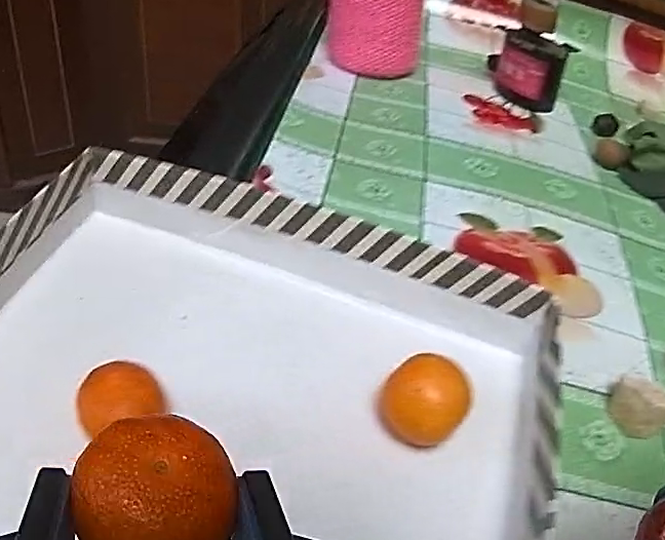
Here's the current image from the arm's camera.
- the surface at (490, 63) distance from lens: 0.539 m.
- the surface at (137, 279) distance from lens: 0.269 m.
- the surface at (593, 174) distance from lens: 0.449 m.
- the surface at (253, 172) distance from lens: 0.367 m.
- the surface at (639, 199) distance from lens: 0.435 m.
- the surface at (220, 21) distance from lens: 1.314 m.
